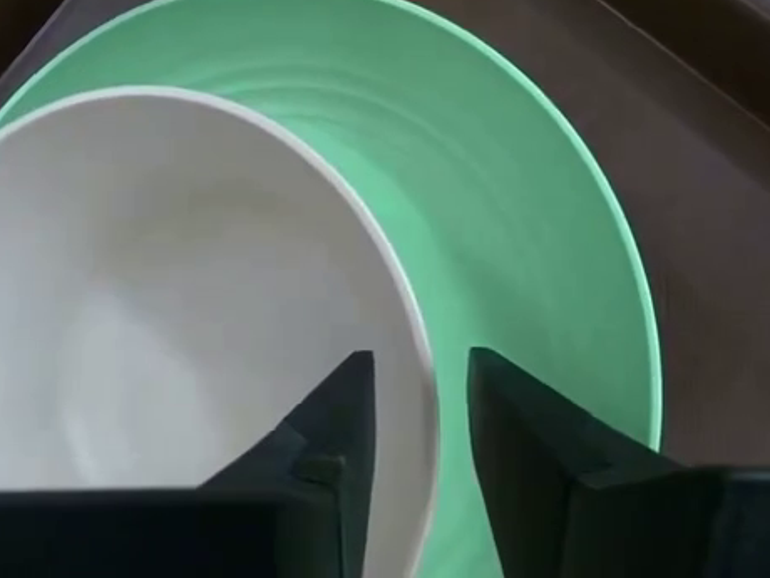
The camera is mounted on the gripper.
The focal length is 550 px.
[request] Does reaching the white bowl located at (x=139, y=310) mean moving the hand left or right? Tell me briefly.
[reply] Pretty sure it's left.
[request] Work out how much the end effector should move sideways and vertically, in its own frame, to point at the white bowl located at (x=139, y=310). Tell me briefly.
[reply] The gripper should go 9.2 cm left and 2.4 cm down.
